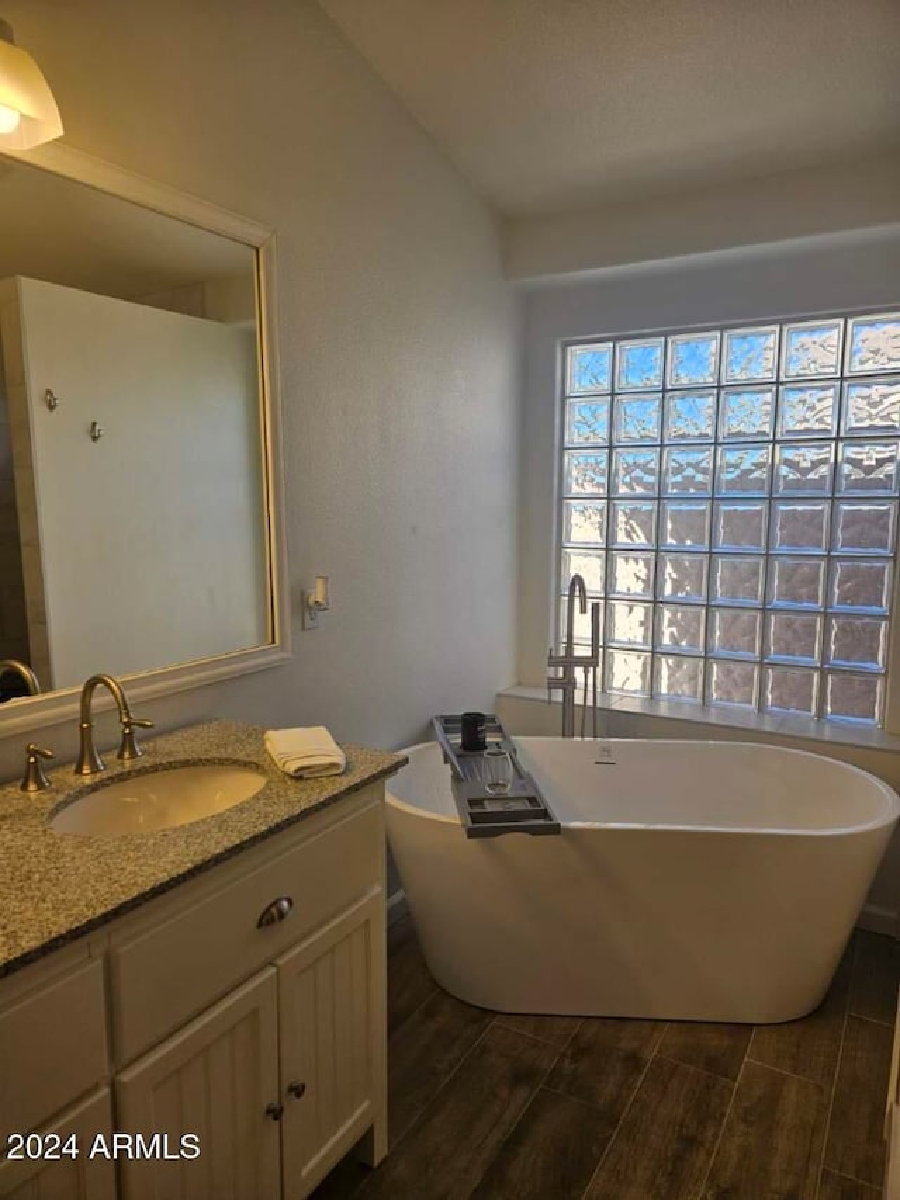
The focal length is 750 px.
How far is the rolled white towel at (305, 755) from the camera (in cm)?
152.2
